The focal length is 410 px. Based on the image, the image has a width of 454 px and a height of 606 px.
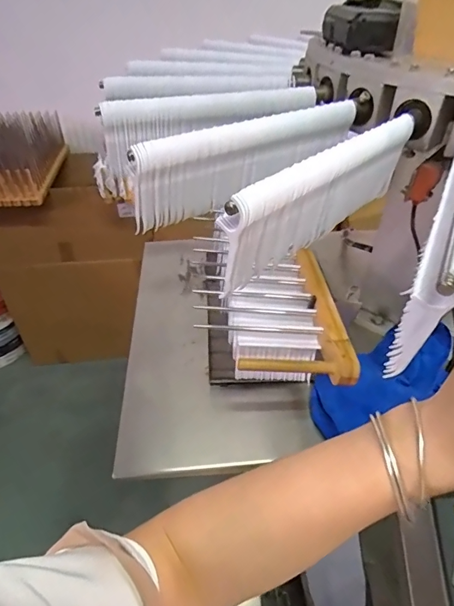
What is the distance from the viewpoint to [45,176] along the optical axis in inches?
52.10

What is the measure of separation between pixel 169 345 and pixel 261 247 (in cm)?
35.3

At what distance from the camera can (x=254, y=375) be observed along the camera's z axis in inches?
17.51

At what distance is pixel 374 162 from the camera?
1.022 ft

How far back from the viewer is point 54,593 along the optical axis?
0.208m

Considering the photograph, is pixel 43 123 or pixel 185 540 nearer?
pixel 185 540

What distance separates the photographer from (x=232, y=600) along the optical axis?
0.272 meters

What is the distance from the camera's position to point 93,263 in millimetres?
1536

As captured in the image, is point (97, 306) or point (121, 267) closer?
point (121, 267)

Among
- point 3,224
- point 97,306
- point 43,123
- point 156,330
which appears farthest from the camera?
point 97,306

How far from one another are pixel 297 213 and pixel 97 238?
4.254 ft

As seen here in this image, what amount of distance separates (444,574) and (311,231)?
1.241 ft

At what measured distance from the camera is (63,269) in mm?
1559

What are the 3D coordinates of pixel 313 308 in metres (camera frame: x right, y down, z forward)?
(0.095, 0.006, 0.447)

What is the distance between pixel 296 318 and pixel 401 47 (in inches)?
11.15

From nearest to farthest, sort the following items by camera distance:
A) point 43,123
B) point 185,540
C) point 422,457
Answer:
point 422,457 → point 185,540 → point 43,123

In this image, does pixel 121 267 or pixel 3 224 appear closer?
pixel 3 224

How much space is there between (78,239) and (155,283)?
2.856 feet

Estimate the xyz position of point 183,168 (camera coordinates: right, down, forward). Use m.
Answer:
(-0.033, -0.101, 0.305)

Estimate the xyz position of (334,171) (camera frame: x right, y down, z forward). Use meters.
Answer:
(0.071, -0.087, 0.268)

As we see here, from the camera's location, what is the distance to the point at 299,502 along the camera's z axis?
0.245 m

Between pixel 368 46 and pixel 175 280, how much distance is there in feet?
1.469

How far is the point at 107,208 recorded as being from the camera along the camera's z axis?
132.9 cm
